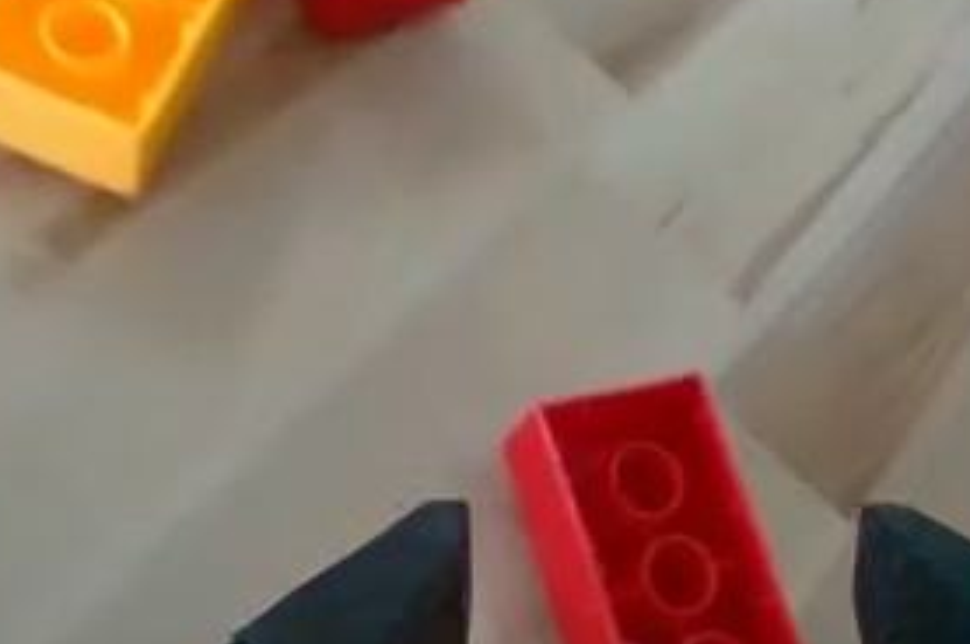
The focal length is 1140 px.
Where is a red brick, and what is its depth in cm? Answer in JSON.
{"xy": [670, 593], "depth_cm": 18.3}
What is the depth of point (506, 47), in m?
0.24
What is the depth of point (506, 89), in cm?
23.2
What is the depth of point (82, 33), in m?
0.18
